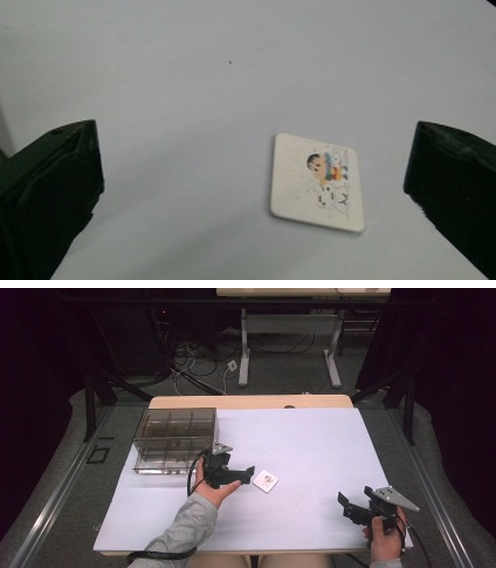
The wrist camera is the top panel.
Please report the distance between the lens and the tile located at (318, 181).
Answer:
~19.5 cm
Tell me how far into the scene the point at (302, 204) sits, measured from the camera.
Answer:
~18.5 cm
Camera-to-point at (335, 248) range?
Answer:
~18.2 cm
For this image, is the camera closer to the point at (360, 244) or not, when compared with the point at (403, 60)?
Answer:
yes
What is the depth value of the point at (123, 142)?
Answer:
~18.3 cm
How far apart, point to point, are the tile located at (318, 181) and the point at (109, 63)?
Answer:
~15.9 cm
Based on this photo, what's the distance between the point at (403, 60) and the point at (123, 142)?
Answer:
~25.1 cm
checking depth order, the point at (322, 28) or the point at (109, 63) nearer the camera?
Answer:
the point at (109, 63)
